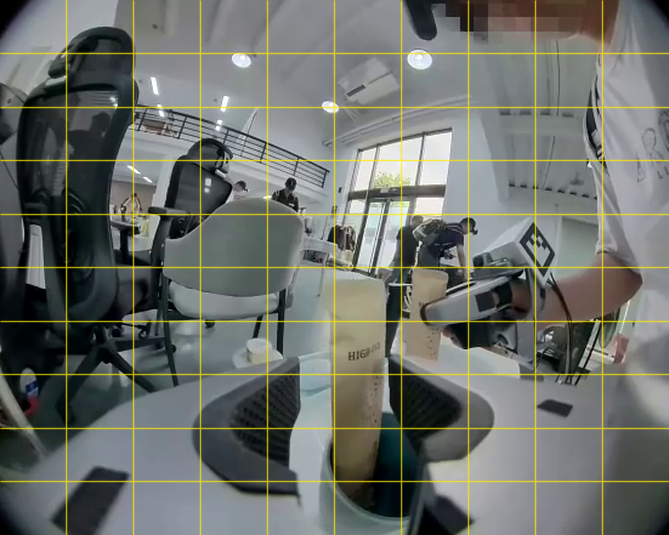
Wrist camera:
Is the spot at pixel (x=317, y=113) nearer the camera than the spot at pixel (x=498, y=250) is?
no
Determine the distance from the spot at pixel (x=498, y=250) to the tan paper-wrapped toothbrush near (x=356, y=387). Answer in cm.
roughly 25.3 cm
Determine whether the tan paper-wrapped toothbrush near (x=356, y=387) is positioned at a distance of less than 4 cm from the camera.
no
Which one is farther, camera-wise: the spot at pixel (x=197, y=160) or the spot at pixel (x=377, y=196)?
the spot at pixel (x=377, y=196)
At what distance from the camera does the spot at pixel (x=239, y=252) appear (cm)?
roughly 44.8 cm
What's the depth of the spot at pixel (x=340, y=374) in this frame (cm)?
roughly 8.9 cm
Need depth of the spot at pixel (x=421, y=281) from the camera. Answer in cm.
roughly 19.8 cm
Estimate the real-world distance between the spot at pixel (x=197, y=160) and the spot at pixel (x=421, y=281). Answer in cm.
roughly 107.4 cm
